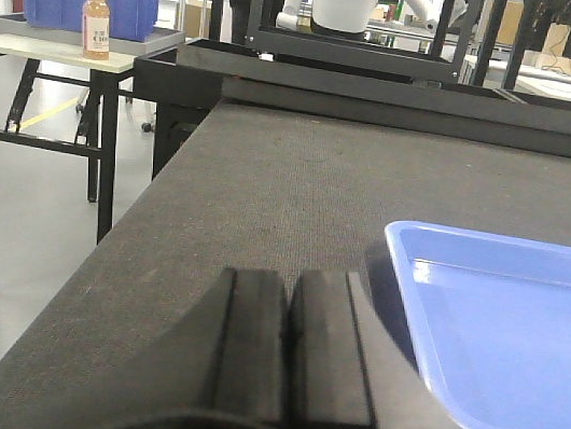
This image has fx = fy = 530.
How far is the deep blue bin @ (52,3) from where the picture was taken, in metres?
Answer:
The camera is 1.359 metres from the deep blue bin @ (52,3).
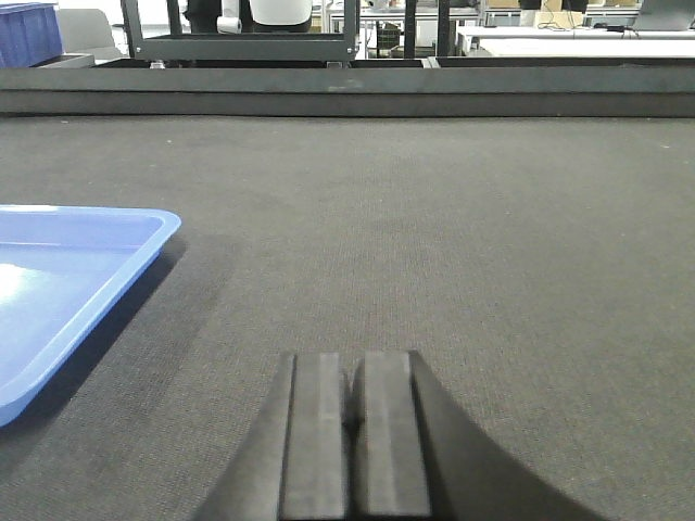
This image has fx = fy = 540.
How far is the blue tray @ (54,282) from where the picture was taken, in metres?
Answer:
The camera is 0.419 metres from the blue tray @ (54,282).
